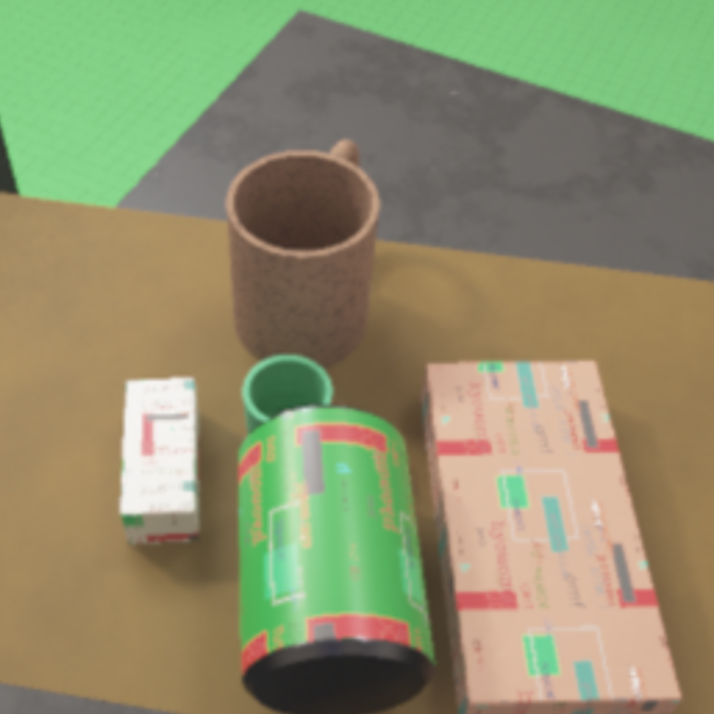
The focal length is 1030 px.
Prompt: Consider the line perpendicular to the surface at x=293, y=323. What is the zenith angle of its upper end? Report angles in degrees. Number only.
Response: 90

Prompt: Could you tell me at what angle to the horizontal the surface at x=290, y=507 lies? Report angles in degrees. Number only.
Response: 26

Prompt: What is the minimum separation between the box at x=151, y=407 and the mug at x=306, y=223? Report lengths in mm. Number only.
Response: 44

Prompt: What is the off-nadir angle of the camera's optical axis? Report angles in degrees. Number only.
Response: 39

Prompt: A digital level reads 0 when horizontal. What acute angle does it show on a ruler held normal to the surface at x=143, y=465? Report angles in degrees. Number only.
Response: 90

